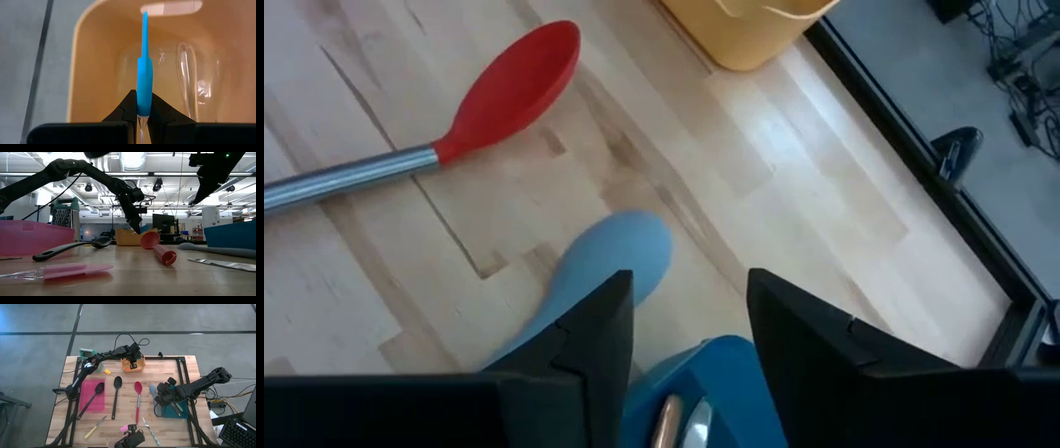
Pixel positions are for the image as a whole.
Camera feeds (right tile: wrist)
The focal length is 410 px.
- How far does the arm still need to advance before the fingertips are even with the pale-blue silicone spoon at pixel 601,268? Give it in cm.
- That'd be 12.1 cm.
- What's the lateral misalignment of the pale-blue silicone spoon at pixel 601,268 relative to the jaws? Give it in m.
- Looks like 0.046 m to the left.
